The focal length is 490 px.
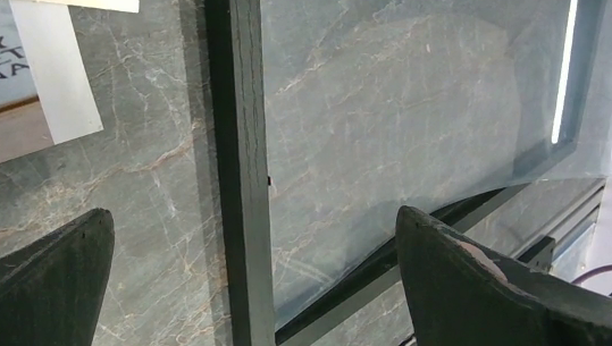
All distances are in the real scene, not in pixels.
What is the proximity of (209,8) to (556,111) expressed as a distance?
42.8 centimetres

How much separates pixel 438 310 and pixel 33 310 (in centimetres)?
8.8

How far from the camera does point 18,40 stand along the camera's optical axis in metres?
0.14

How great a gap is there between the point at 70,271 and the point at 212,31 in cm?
10.7

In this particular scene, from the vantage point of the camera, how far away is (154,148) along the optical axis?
18.1cm

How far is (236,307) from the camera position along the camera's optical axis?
0.761 ft

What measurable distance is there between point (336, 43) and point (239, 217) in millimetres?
98

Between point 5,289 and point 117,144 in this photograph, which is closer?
point 5,289

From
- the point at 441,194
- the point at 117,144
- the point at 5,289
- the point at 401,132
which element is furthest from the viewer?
the point at 441,194

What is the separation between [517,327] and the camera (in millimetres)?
84

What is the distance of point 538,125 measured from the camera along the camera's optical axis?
18.76 inches

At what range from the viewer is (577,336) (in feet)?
0.23

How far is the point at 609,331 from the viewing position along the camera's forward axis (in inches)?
2.52

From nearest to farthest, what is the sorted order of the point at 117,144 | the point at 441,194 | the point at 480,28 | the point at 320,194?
the point at 117,144
the point at 320,194
the point at 480,28
the point at 441,194

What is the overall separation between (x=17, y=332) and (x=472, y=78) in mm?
332

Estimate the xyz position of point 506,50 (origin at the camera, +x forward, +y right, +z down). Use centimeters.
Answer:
(38.1, 15.0, -9.3)

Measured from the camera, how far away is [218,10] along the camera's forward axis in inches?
6.96

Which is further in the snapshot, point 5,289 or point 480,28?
point 480,28

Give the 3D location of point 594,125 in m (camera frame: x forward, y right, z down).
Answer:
(0.615, 0.342, -0.058)

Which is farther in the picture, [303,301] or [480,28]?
[480,28]

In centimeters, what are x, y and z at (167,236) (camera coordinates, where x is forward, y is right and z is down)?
(19.8, -5.7, 2.6)

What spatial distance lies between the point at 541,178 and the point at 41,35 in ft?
1.63

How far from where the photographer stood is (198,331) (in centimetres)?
22.5
